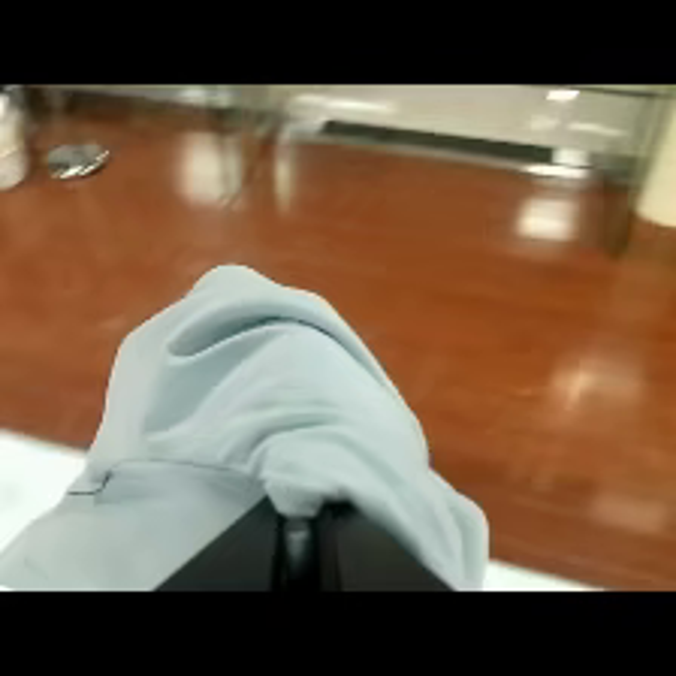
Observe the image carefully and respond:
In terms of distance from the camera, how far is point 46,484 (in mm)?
775
